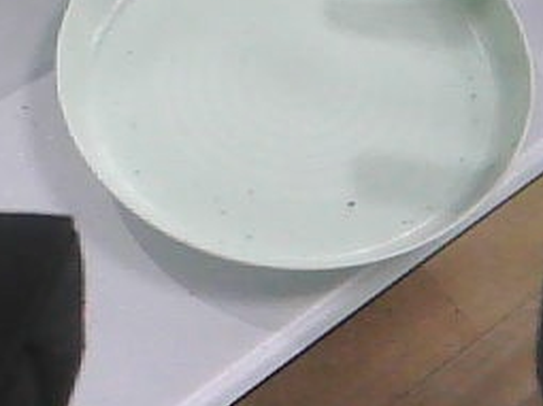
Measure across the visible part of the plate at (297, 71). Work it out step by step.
True size ≈ 18.3 cm
Opposite edges: (58, 77), (531, 77)
Size in the image = 531 - 58 = 473 px
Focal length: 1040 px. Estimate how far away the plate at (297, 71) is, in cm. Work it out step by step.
Depth = focal length × true size / size in the image = 1040 × 18.3 / 473 = 40.2 cm
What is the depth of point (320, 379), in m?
1.152
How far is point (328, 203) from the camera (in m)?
0.385
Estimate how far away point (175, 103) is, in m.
0.405
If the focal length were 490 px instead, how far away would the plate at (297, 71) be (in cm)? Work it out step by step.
Depth = focal length × true size / size in the image = 490 × 18.3 / 473 = 19.0 cm
